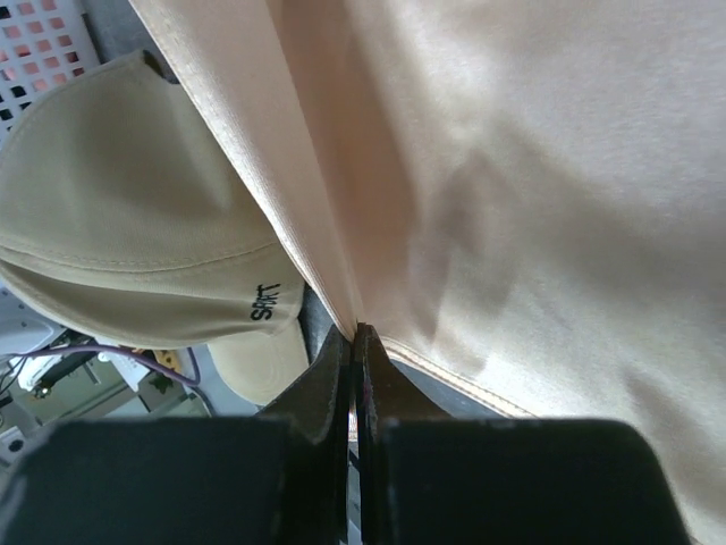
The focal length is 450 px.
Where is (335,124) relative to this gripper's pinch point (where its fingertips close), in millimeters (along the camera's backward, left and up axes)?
(-2, 7, 72)

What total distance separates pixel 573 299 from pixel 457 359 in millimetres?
59

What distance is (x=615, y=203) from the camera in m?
0.094

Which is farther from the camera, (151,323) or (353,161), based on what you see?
(151,323)

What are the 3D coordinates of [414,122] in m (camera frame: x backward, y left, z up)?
(-0.123, -0.015, 0.042)

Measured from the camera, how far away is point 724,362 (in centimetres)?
9.3

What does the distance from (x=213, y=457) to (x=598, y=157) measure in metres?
0.092

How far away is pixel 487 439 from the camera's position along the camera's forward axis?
0.109ft

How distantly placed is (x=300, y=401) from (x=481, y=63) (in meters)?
0.084

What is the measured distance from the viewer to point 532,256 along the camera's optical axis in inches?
4.62

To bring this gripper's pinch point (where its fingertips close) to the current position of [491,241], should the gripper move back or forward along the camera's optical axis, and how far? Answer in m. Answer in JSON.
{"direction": "back", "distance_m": 0.023}

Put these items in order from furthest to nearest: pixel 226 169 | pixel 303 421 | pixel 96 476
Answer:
pixel 226 169
pixel 303 421
pixel 96 476

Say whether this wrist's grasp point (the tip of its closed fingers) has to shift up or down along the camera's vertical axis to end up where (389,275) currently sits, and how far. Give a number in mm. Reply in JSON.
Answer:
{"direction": "up", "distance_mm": 20}

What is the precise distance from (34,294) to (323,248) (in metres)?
0.146

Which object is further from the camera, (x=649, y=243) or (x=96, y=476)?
(x=649, y=243)

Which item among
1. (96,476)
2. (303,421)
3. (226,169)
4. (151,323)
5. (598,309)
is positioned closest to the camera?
(96,476)

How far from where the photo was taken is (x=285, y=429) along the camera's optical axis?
0.116 feet

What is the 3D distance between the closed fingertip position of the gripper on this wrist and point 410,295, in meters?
0.029

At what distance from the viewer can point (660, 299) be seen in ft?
0.315

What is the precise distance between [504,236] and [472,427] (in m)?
0.095

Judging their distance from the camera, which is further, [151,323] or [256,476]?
[151,323]

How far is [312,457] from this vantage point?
0.043m

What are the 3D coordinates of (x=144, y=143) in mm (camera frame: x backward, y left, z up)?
(-174, 86, 51)

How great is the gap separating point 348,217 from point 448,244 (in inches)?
1.86

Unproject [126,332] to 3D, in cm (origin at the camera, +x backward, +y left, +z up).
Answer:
(-21.2, 11.3, -2.8)

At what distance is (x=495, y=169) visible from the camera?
0.113 metres

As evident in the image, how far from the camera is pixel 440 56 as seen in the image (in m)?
0.106
